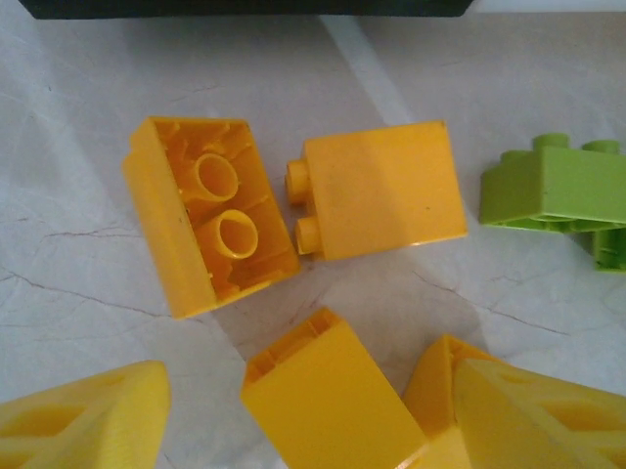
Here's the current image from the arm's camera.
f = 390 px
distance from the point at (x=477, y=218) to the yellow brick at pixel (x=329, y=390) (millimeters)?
80 millimeters
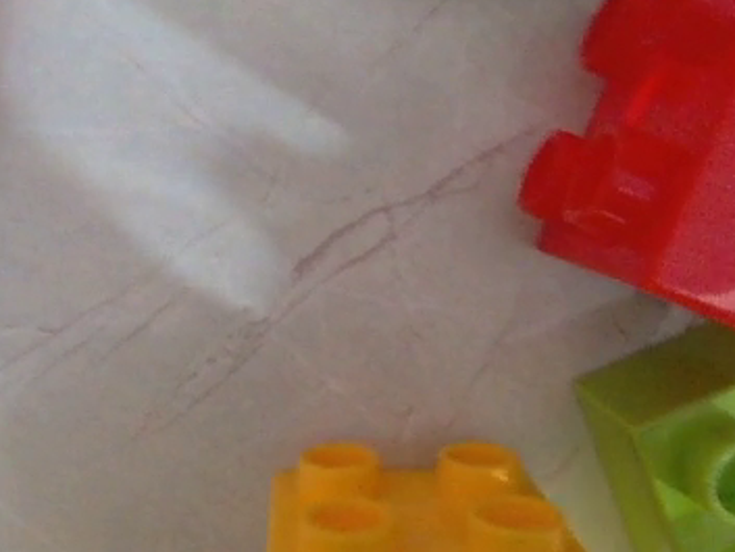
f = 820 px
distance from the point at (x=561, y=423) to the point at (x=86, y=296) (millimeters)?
59 millimeters
